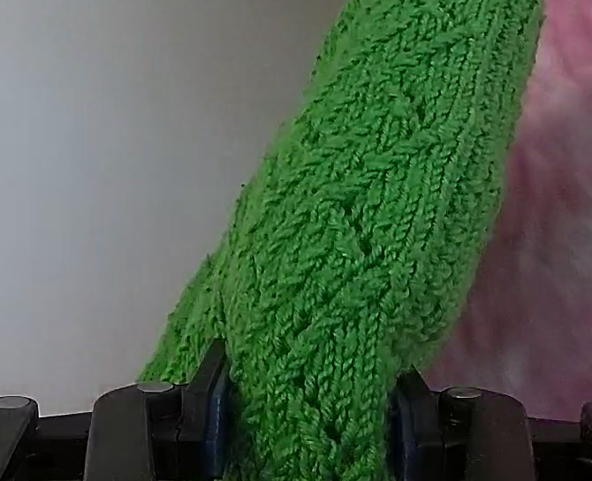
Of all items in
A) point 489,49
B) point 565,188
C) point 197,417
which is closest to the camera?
point 197,417

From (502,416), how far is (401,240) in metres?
0.038

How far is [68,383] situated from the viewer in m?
1.132

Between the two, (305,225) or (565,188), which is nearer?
(305,225)

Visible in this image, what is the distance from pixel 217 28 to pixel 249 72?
11.7 centimetres

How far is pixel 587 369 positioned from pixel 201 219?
111.2 cm

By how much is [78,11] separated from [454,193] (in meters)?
1.261

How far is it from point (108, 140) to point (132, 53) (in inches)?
7.36

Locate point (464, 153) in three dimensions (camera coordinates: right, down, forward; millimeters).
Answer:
(32, -16, 121)

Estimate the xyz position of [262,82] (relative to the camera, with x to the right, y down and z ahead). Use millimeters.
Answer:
(-71, -331, 1367)

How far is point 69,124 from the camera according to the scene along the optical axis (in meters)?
1.182

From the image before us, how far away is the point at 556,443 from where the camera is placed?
85mm

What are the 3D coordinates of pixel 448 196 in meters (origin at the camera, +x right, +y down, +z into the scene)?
(0.028, -0.008, 0.118)

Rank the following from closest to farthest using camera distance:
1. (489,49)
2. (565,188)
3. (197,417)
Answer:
(197,417) < (489,49) < (565,188)

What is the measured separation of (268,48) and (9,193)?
0.622 metres

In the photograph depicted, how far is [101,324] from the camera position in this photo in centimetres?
116.9

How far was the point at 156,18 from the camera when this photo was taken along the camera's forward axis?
4.195 ft

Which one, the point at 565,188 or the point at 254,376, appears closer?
the point at 254,376

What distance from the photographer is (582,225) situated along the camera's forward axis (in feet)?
0.701

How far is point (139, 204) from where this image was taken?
1226mm

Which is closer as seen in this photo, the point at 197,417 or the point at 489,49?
the point at 197,417

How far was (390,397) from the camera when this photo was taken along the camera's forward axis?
0.358 ft

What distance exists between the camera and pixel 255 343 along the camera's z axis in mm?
115
